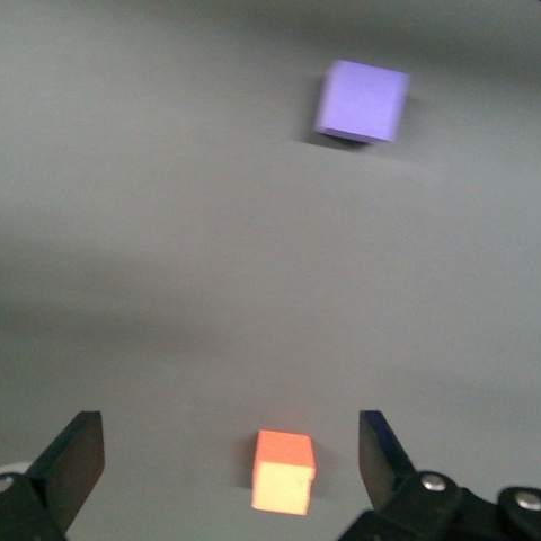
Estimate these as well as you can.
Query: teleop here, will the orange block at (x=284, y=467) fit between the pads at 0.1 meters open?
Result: Yes.
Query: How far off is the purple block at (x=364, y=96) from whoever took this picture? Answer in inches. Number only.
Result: 15.4
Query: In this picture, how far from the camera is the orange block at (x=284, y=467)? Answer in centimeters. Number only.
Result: 47.5
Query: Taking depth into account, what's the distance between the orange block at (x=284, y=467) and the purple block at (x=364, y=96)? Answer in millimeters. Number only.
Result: 387
